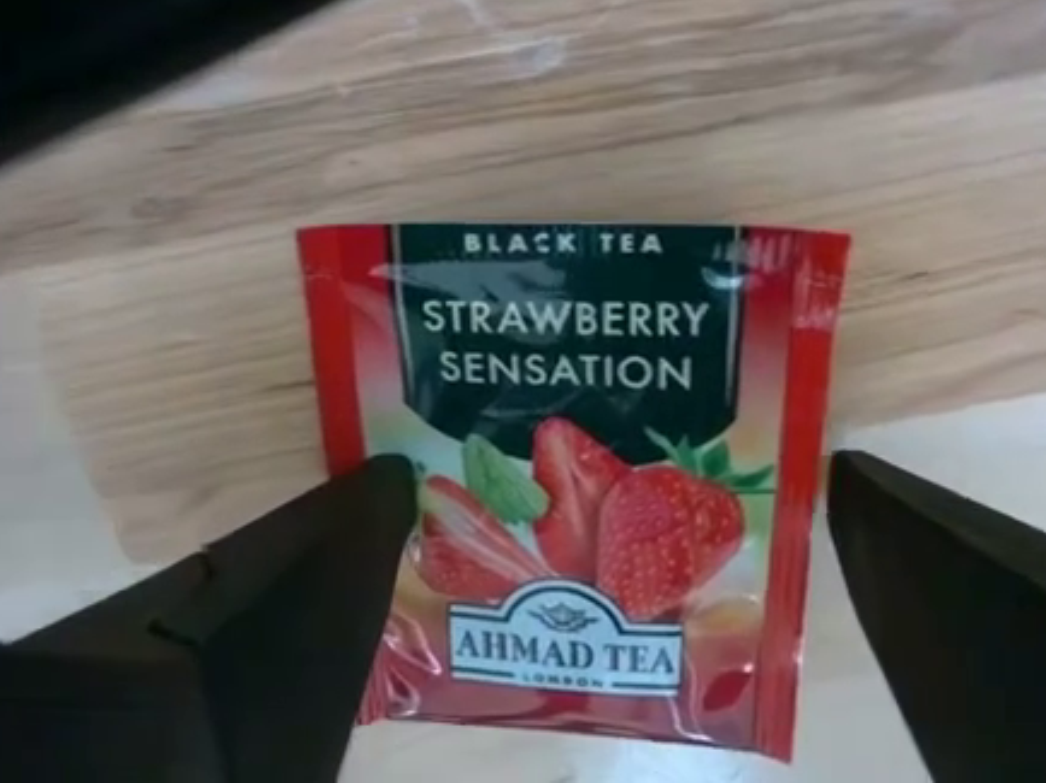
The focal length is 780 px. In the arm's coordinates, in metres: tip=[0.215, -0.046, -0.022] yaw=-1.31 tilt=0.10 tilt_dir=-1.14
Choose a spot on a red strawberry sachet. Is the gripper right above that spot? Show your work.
Red strawberry sachet: pixel (579, 471)
Spot straight below the gripper: (619, 491)
Error right in the image ≈ -0.008 m
Error up in the image ≈ 0.010 m
Image right, in the arm's axes = (cos(yaw), sin(yaw)) = (cos(-1.31), sin(-1.31)) = (0.258, -0.966)
Image up, in the arm's axes = (-sin(yaw), cos(yaw)) = (0.966, 0.258)
Move = error right × image right + error up × image up = -0.008 × (0.258, -0.966) + 0.010 × (0.966, 0.258) = (0.008, 0.010) m
Target = tip + move = (0.215, -0.046) + (0.008, 0.010) = (0.223, -0.036) m
Distance to move = √(0.008² + 0.010²) = 0.013 m
Lined up (within 0.02 m)? 0.013 < 0.02, so yes
